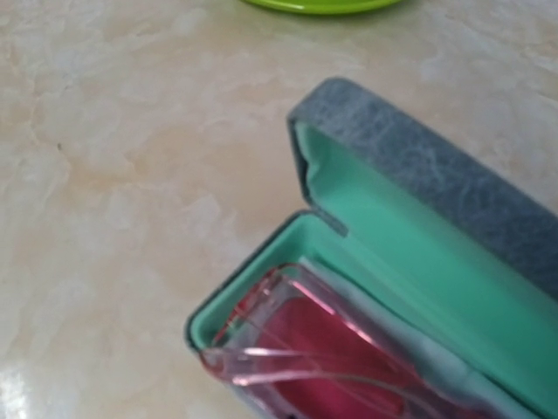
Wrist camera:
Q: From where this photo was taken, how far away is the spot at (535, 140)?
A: ~0.20 m
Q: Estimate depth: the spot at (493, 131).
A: ~0.20 m
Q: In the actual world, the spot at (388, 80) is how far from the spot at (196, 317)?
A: ~0.15 m
